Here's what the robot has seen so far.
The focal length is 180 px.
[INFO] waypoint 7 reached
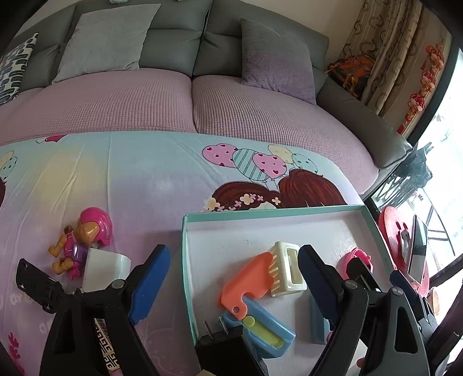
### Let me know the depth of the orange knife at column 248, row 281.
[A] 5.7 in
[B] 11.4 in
[A]

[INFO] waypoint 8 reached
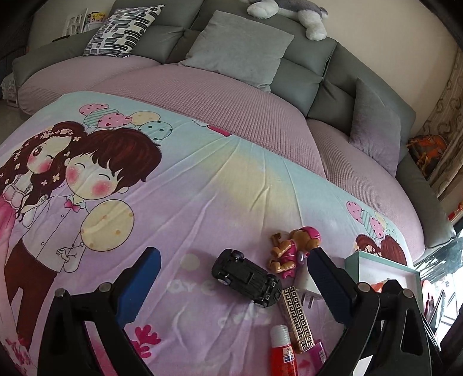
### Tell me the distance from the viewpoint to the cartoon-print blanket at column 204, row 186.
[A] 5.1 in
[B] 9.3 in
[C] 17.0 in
[B]

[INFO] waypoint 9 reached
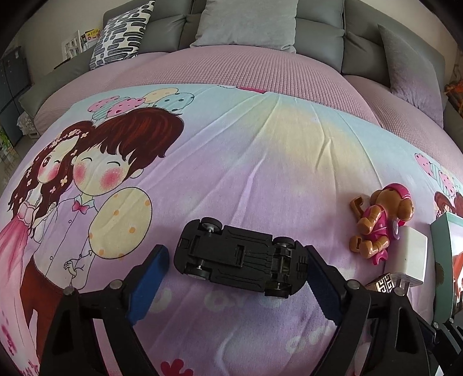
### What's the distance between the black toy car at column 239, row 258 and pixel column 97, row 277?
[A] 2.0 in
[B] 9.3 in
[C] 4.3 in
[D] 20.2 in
[C]

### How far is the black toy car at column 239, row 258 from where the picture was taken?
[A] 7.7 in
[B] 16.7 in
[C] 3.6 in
[C]

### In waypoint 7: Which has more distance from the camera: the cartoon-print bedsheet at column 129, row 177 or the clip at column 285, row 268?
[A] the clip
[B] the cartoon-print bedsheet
[B]

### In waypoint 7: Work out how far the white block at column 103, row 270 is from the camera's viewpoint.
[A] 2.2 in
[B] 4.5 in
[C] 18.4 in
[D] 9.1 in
[B]

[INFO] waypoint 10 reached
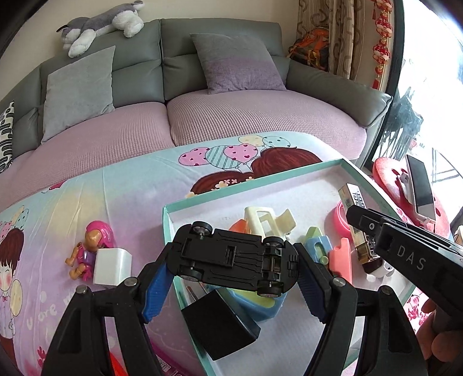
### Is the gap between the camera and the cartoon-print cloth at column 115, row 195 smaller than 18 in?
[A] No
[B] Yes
[B]

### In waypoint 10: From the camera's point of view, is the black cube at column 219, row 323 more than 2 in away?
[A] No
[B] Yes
[B]

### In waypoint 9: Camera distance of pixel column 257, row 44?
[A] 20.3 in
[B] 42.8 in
[A]

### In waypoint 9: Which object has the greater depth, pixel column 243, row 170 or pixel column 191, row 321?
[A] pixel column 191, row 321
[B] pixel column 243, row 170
[B]

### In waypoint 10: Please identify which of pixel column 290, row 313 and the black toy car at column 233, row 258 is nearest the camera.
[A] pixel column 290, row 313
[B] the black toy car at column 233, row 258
[B]

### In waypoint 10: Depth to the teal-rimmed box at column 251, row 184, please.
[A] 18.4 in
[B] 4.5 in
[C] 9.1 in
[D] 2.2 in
[C]

